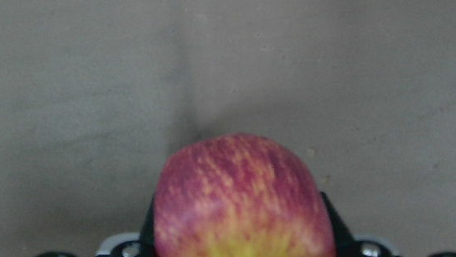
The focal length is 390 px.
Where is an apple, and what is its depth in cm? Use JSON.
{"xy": [242, 222], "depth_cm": 10.8}
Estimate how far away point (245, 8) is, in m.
0.170
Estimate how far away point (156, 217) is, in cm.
12.1
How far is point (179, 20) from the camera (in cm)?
17.1
